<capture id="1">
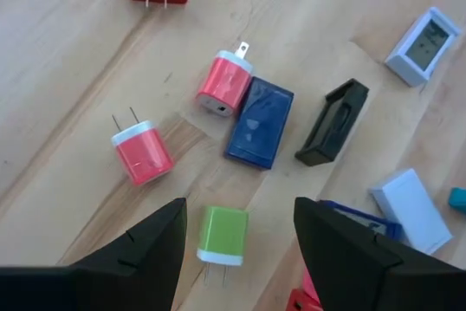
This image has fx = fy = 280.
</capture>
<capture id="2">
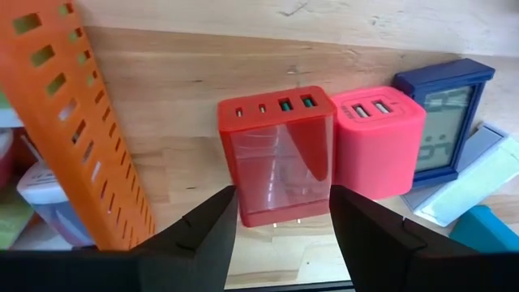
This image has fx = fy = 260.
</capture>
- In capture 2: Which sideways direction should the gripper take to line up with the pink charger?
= right
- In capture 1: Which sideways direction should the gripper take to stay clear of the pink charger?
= right
